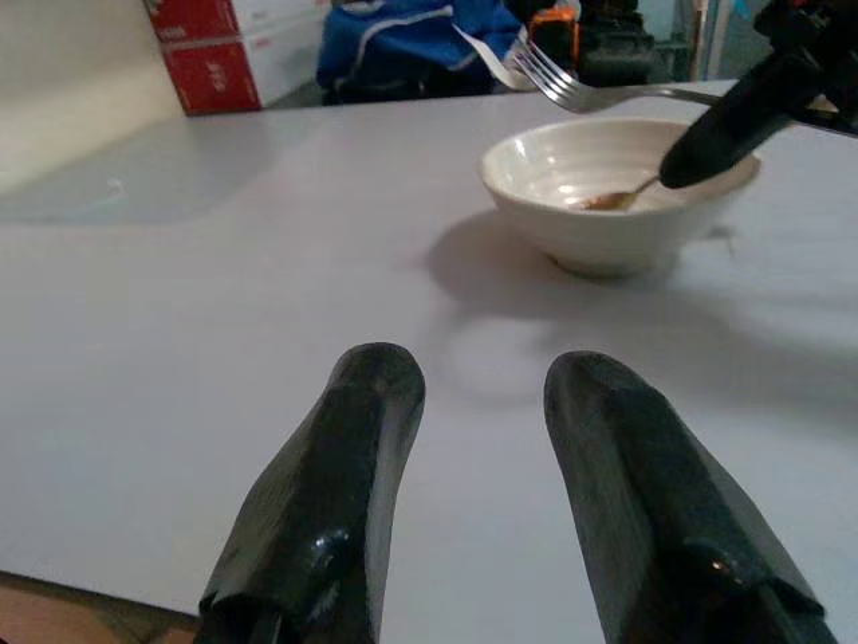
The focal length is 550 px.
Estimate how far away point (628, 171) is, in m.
0.362
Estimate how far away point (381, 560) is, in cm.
6.7
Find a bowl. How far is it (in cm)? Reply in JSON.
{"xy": [603, 187], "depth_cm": 36.6}
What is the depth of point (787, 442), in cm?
21.3
